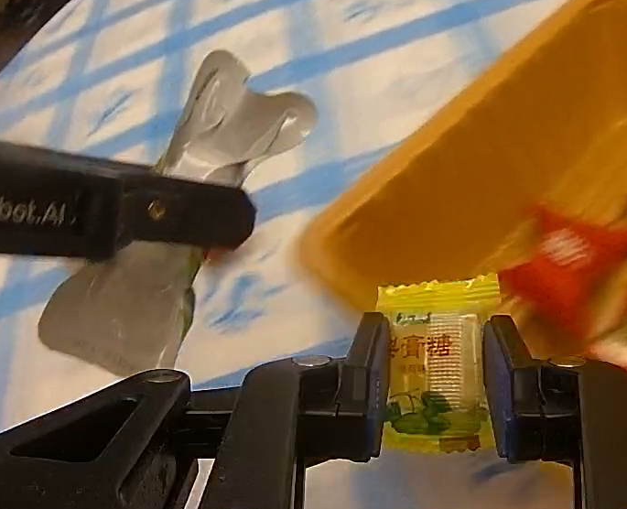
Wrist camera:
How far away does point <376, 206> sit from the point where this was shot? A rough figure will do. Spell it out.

two hundred seventy-one millimetres

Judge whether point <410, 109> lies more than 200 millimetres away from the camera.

yep

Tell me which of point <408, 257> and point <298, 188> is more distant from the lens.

point <298, 188>

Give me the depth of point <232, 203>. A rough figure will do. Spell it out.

one hundred eighty-one millimetres

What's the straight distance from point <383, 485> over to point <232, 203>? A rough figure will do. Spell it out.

one hundred forty millimetres

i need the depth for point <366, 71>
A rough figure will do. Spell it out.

four hundred thirty-three millimetres

